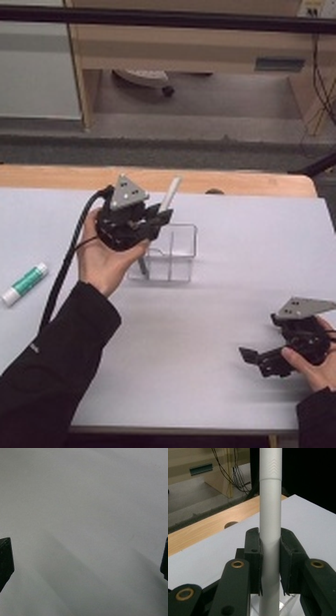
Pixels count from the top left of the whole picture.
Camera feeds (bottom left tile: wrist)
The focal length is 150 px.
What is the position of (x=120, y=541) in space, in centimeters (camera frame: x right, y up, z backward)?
(2.9, -0.8, -12.5)

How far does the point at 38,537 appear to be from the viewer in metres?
0.130

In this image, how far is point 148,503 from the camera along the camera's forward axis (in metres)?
0.142

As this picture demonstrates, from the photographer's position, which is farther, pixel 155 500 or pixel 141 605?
pixel 155 500

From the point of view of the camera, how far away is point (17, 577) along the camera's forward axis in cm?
11.4

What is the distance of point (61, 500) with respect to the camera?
14.8cm

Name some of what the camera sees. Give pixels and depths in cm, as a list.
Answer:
- bare table [71, 500]: 14.8 cm

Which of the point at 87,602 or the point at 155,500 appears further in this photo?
the point at 155,500

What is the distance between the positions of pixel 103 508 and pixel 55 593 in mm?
83

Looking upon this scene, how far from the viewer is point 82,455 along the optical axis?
17.9cm

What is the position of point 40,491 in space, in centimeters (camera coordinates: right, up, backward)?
(-4.6, 4.3, -15.6)

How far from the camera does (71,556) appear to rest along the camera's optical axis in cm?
12.1

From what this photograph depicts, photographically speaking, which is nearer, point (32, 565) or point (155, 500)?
point (32, 565)

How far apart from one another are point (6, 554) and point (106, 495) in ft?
0.347

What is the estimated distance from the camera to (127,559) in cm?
11.8

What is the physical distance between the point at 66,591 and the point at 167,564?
0.221 ft

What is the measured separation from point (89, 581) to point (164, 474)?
129 millimetres

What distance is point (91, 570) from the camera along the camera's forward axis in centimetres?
11.5
